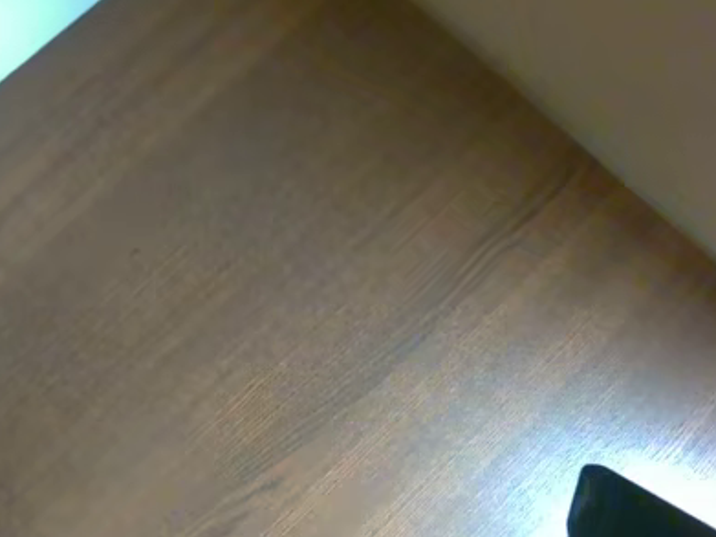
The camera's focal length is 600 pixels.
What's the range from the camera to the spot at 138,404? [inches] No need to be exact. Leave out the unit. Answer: 18
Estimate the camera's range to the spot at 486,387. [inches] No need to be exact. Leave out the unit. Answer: 19
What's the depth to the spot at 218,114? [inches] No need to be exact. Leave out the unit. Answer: 20
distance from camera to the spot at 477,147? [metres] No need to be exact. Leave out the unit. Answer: 0.53
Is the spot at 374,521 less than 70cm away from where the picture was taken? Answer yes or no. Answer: Yes.
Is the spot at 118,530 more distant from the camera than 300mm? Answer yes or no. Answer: Yes.
